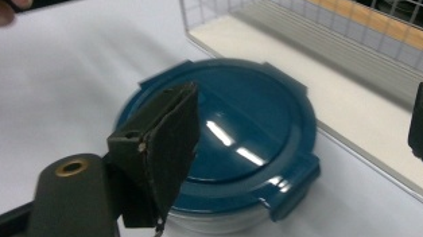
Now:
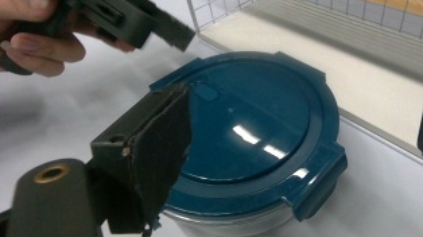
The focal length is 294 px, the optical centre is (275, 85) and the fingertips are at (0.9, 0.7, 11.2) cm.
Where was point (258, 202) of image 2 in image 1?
[237, 202]
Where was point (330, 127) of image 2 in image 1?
[308, 138]
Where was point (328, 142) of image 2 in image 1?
[304, 151]
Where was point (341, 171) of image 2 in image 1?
[314, 179]
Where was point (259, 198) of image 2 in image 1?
[238, 199]
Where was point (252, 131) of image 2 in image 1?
[236, 136]
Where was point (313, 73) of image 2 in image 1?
[296, 86]
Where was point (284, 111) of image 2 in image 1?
[267, 119]
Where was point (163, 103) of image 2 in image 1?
[174, 100]
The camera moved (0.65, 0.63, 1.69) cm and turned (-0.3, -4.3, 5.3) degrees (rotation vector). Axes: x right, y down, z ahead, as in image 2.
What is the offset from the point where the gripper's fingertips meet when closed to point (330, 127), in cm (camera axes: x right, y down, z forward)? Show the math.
In image 1: (308, 138)
Lens distortion: small
Corrected for the turn = (308, 138) rotated by (0.3, 4.3, -5.3) degrees = (335, 133)
Shift in y = 133 - 127 = 6 px, too small to triangulate
Depth by eye ≈ 19.0 cm
Right of the camera = (x - centre x) · depth / focal length = (330 - 275) · 19.0 / 294 = 3.6 cm
Down from the camera = (y - centre y) · depth / focal length = (127 - 85) · 19.0 / 294 = 2.7 cm
Offset = (right, down, depth) - fingertips = (3.6, 2.7, 19.0) - (0.9, 0.7, 11.2) = (2.7, 2.0, 7.8) cm
Is that point where the fingertips would close? no
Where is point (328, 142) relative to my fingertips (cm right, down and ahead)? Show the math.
In image 1: (304, 151)
Lens distortion: small
Corrected for the turn = (304, 151) rotated by (0.3, 4.3, -5.3) degrees = (332, 146)
Shift in x = 332 - 328 = 4 px, too small to triangulate
Depth by eye ≈ 18.2 cm
Right of the camera = (x - centre x) · depth / focal length = (328 - 275) · 18.2 / 294 = 3.3 cm
Down from the camera = (y - centre y) · depth / focal length = (142 - 85) · 18.2 / 294 = 3.5 cm
Offset = (right, down, depth) - fingertips = (3.3, 3.5, 18.2) - (0.9, 0.7, 11.2) = (2.4, 2.8, 7.0) cm
Is that point where the fingertips would close? no
